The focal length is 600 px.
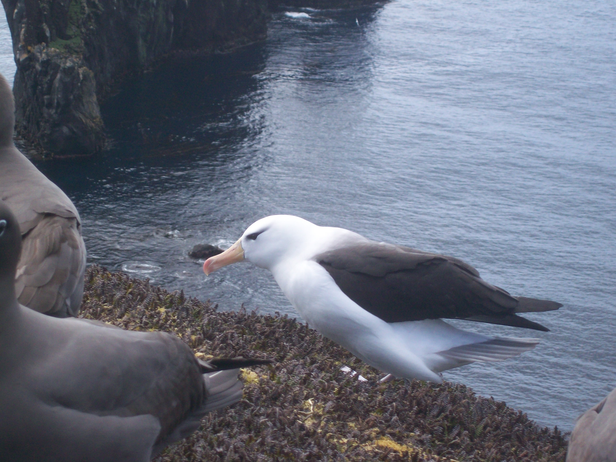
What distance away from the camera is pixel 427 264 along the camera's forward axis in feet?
19.9

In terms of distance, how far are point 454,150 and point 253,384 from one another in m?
22.3

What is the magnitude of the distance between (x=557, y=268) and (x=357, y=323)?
13512mm

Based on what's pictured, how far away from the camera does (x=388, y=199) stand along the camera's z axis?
21.3m

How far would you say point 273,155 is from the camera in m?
25.1

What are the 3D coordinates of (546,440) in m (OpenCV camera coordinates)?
(2.38, 2.09, 6.03)

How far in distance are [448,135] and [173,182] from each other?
13.0 m

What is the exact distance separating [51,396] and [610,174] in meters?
25.2

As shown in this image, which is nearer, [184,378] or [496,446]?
[184,378]

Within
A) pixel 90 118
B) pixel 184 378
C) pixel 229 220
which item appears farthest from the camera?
pixel 90 118

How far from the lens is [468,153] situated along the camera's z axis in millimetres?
25797

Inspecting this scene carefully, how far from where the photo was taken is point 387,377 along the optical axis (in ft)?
20.9

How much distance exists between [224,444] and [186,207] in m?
15.9

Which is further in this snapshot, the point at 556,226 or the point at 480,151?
the point at 480,151

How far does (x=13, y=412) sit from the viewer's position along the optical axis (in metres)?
2.96

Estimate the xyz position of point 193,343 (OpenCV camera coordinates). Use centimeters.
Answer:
(-112, 110, 591)

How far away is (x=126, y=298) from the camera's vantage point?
6.96m

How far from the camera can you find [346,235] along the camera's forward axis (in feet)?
21.5

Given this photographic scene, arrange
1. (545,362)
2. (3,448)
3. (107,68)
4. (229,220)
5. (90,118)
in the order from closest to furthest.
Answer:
(3,448)
(545,362)
(229,220)
(90,118)
(107,68)

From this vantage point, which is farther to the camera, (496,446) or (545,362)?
(545,362)

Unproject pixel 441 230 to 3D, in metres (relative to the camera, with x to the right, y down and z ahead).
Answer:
(4.21, 0.00, 19.06)

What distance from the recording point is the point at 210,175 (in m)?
22.4

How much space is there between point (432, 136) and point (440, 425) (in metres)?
23.0
